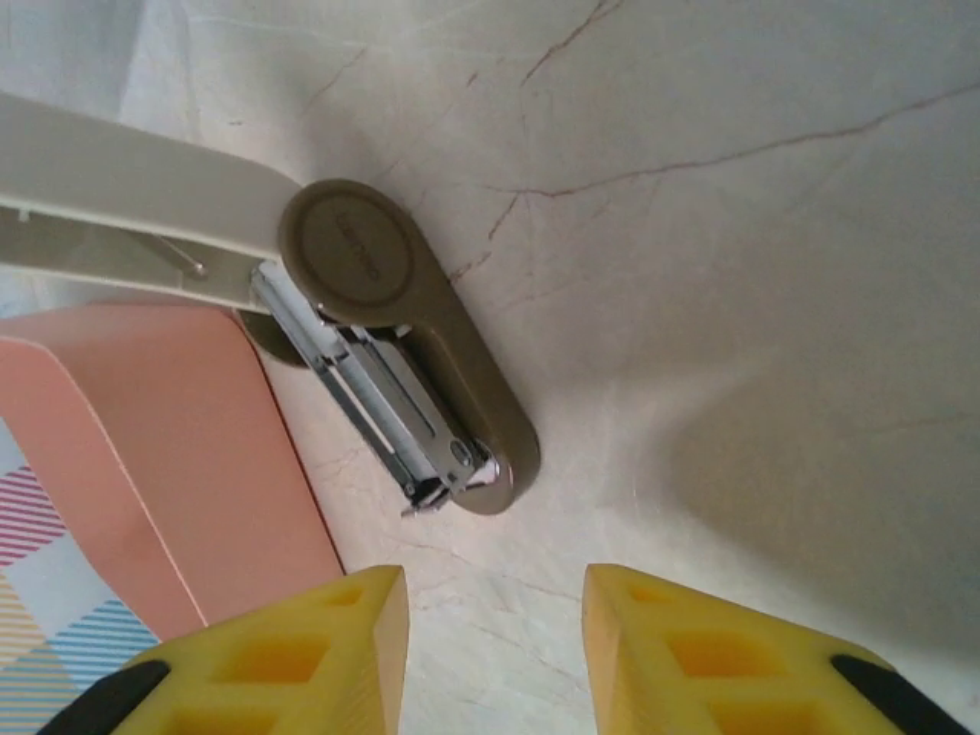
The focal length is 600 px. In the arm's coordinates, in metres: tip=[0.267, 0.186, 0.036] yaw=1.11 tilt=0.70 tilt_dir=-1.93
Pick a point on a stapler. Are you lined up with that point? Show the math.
Stapler: pixel (331, 276)
Going straight down, the gripper lands at: (583, 505)
Offset right in the image ~ -0.034 m
Offset up in the image ~ 0.043 m
Image right, in the arm's axes = (cos(yaw), sin(yaw)) = (cos(1.11), sin(1.11)) = (0.445, 0.896)
Image up, in the arm's axes = (-sin(yaw), cos(yaw)) = (-0.896, 0.445)
Move = offset right * image right + offset up * image up = -0.034 * (0.445, 0.896) + 0.043 * (-0.896, 0.445) = (-0.054, -0.011) m
New position = tip + move = (0.267, 0.186) + (-0.054, -0.011) = (0.213, 0.175) m
Distance to move = sqrt((-0.054)**2 + (-0.011)**2) = 0.055 m
Lined up (within 0.02 m)? 0.055 >= 0.02, so no
